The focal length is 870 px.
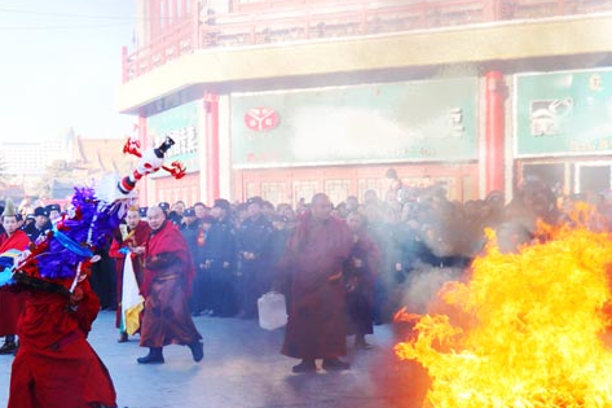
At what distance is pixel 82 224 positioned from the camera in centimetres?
600

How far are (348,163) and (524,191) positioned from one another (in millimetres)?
6411

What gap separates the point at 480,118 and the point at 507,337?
1222cm

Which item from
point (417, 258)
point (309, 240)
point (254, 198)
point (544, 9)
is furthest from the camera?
point (544, 9)

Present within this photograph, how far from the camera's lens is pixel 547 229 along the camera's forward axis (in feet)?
26.4

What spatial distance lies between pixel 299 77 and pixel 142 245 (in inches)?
345

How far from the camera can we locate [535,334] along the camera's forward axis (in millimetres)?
4679

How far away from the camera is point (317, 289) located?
804cm

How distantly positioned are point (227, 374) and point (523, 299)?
12.0 ft

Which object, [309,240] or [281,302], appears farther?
[281,302]

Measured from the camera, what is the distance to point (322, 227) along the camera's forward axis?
26.7ft

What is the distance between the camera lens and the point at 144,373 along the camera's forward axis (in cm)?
796

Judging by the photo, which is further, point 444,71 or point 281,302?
point 444,71

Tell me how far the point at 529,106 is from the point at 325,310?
9593mm

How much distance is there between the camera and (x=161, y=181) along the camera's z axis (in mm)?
21823

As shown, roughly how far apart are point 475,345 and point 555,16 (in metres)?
12.1

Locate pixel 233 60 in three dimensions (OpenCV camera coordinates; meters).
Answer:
(-1.45, -2.86, 17.42)

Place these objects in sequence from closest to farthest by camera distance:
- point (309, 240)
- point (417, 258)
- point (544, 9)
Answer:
1. point (309, 240)
2. point (417, 258)
3. point (544, 9)

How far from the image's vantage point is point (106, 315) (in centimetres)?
1297

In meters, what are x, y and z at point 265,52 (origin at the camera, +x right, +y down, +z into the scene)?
(-0.79, -2.96, 17.13)

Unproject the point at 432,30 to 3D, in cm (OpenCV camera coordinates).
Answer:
(228, -313, 1612)

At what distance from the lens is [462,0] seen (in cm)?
1549

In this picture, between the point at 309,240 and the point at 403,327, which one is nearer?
the point at 309,240
